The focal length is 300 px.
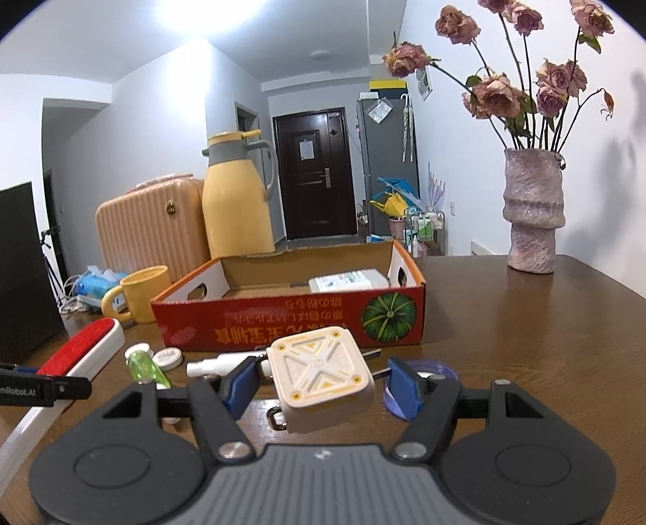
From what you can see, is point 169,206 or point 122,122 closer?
point 169,206

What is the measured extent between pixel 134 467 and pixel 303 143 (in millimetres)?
5027

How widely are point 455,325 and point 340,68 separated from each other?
473.3cm

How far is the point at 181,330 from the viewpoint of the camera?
34.5 centimetres

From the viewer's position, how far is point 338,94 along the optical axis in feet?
13.23

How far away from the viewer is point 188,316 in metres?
0.34

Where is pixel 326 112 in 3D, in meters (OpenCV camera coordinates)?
(0.030, -2.853, 4.202)

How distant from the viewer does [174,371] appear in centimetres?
31.7

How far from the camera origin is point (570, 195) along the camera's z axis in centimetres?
55.3

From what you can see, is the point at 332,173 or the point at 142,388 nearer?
the point at 142,388

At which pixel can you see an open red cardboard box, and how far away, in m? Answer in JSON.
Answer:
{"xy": [282, 323], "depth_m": 0.328}

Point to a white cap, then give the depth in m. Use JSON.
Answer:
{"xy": [167, 358], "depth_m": 0.329}

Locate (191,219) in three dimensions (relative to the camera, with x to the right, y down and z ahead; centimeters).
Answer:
(-27.7, -14.9, 56.9)

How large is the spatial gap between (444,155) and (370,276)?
1.88 metres

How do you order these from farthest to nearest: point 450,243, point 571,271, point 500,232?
point 450,243, point 500,232, point 571,271

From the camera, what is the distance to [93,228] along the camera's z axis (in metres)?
2.97

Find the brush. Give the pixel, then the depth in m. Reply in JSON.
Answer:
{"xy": [84, 347], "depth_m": 0.200}

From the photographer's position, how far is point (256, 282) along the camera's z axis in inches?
21.99

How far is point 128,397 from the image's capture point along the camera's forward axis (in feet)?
0.24

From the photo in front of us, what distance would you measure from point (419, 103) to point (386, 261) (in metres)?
2.48
